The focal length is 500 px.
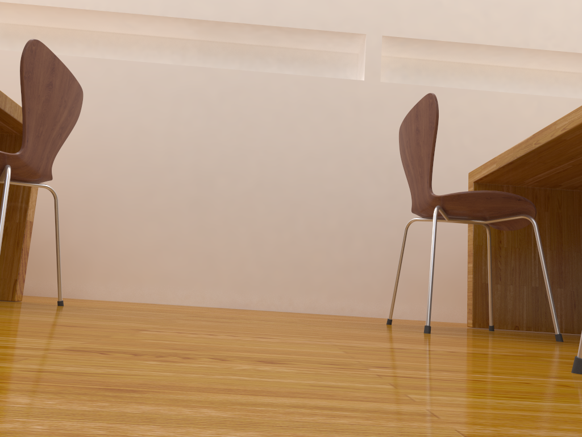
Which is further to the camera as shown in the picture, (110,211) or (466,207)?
(110,211)

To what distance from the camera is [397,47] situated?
2.78 m

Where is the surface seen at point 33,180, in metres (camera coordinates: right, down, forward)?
(-0.75, -0.11, 1.47)

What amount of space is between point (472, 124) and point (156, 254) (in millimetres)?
1731

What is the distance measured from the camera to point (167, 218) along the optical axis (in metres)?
2.46

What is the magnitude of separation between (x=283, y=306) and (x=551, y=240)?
1.20 metres

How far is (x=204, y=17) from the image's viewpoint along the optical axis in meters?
2.63

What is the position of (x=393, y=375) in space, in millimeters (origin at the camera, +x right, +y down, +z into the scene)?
(103, 158, 507)

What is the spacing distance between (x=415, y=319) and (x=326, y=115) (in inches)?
43.7

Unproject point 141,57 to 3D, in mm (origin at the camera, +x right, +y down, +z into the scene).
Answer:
(-834, -894, 2807)

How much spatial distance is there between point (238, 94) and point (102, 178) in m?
0.80

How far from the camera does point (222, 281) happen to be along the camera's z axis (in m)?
2.43

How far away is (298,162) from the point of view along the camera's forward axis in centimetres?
254

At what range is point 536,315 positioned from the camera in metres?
1.90

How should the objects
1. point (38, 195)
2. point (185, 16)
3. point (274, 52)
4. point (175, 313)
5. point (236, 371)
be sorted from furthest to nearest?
point (274, 52) → point (185, 16) → point (38, 195) → point (175, 313) → point (236, 371)

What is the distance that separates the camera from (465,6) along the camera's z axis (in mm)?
2721

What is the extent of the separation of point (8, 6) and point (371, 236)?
87.4 inches

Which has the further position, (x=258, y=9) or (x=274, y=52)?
(x=274, y=52)

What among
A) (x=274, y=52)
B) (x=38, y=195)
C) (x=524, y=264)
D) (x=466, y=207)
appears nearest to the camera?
(x=466, y=207)

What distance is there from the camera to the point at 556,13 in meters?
2.75

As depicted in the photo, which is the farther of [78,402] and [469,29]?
[469,29]

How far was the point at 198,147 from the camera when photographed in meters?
2.52

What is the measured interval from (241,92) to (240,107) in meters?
0.08
